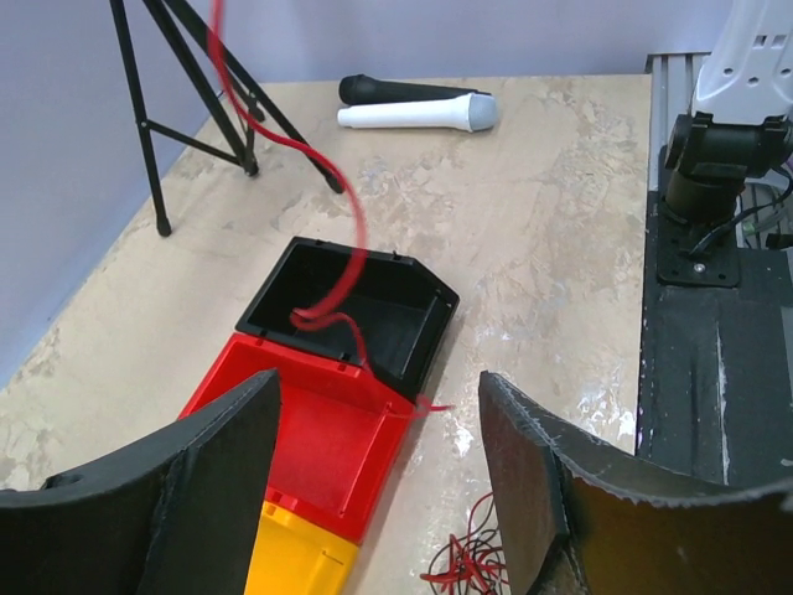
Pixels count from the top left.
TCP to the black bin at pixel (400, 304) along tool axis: 27cm.
